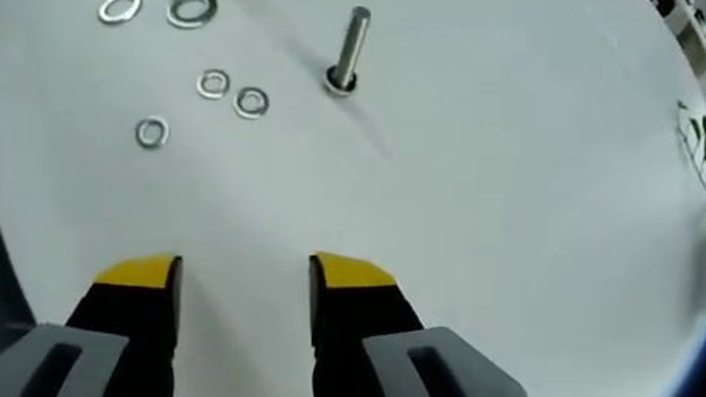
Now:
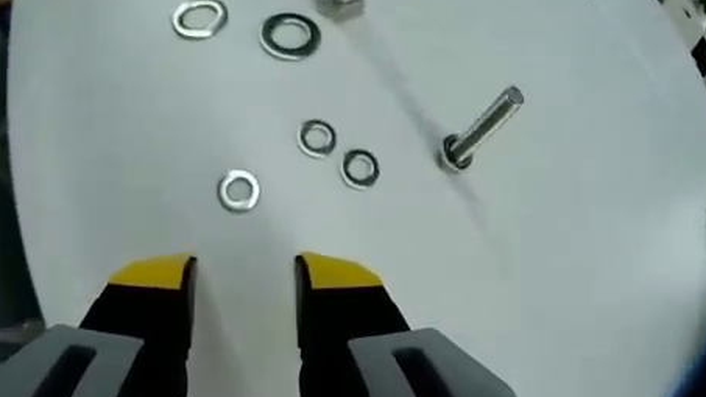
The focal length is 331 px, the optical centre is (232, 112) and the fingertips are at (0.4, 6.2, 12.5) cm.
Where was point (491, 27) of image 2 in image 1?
out of view
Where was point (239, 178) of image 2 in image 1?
[152, 121]
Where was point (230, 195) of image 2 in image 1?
[146, 136]
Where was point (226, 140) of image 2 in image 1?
[142, 97]
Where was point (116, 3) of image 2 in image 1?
[54, 7]
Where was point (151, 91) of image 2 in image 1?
[85, 70]
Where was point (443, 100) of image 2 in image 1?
[326, 39]
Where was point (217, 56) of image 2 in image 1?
[135, 35]
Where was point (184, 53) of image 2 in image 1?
[109, 37]
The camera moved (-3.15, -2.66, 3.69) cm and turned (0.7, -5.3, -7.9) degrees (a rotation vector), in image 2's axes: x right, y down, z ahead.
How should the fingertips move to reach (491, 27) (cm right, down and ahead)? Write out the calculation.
In image 1: out of view, so can't triangulate
Estimated depth ≈ 18.1 cm
Right of the camera ≈ 18.9 cm
Down from the camera ≈ -6.2 cm
From the fingertips = (right, down, depth) - fingertips = (18.9, -6.2, 18.1) - (0.4, 6.2, 12.5) = (18.5, -12.4, 5.6) cm
If I closed now, would that point be between the fingertips? no
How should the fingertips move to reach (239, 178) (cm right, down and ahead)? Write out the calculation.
In image 1: (152, 121)
Lens distortion: small
Corrected for the turn = (152, 121) rotated by (-0.7, 5.3, 7.9) degrees = (183, 116)
Disparity in y = 116 - 178 = -62 px
Pixels from centre = 116 - 112 = 4 px
Depth = (focal length * move down - pixels from centre * move ahead) / disparity = (331 * (-2.66) - 4 * 3.69) / (-62) = (-880.46 - 14.76) / (-62) = -895.22 / (-62) = 14.4 cm
Right of the camera = (x - centre x) * depth / focal length = (239 - 232) * 14.4 / 331 = 0.3 cm
Down from the camera = (y - centre y) * depth / focal length = (178 - 112) * 14.4 / 331 = 2.9 cm
From the fingertips = (right, down, depth) - fingertips = (0.3, 2.9, 14.4) - (0.4, 6.2, 12.5) = (-0.1, -3.3, 1.9) cm
If I closed now, would that point be between the fingertips? no
